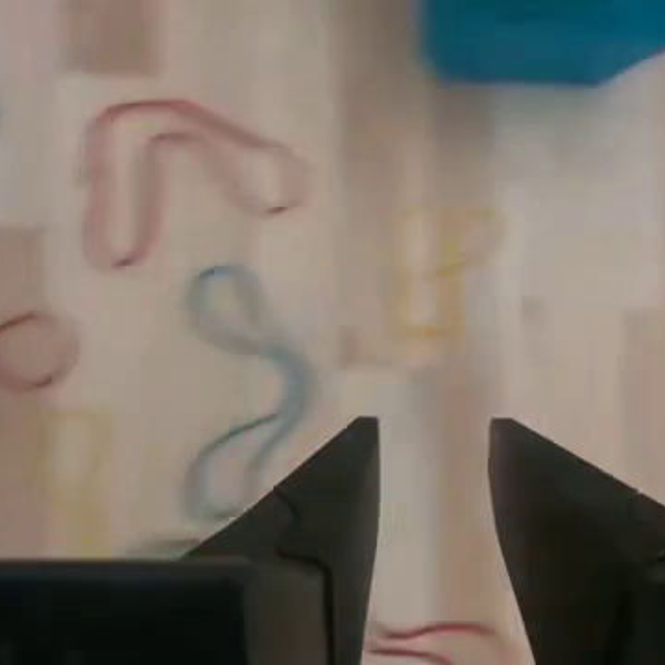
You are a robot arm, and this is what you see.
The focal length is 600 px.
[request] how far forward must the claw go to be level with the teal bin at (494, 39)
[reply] About 21.1cm along the axis.
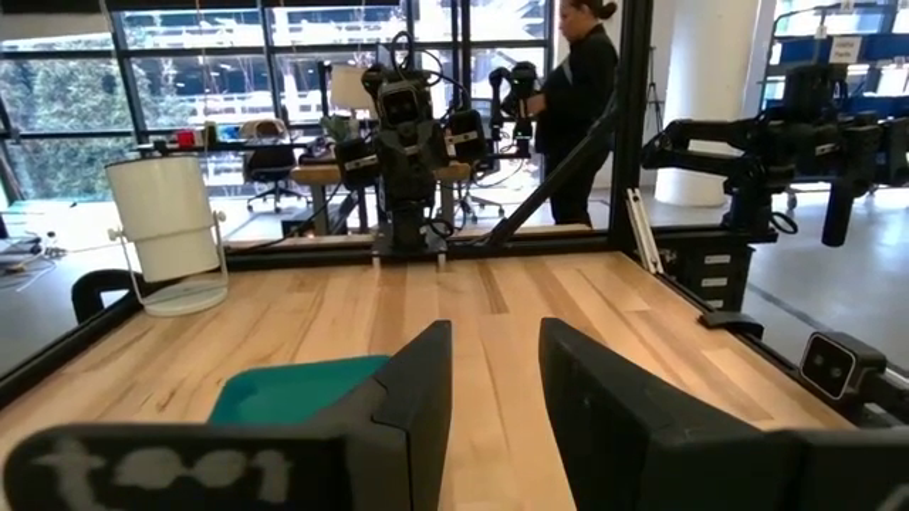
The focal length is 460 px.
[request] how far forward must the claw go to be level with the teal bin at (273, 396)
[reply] About 19.3cm along the axis.
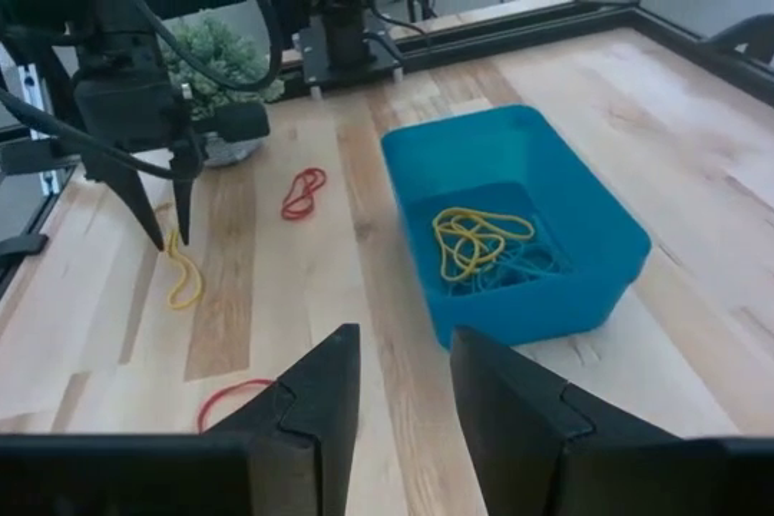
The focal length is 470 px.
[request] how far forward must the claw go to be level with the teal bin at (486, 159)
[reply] About 30.7cm along the axis.
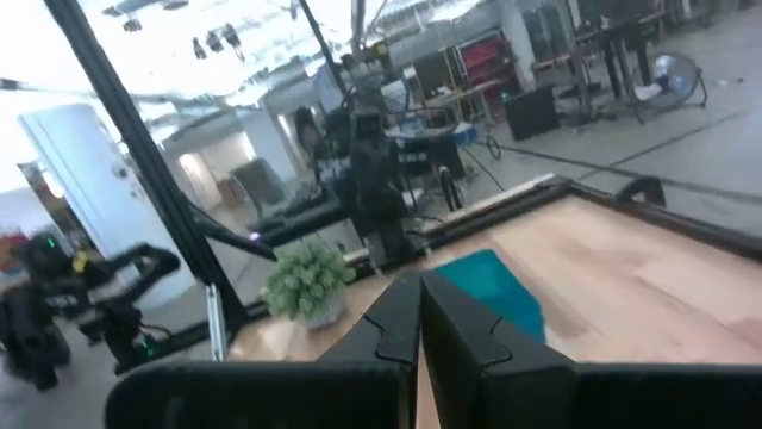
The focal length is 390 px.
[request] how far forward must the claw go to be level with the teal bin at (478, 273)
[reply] About 36.0cm along the axis.
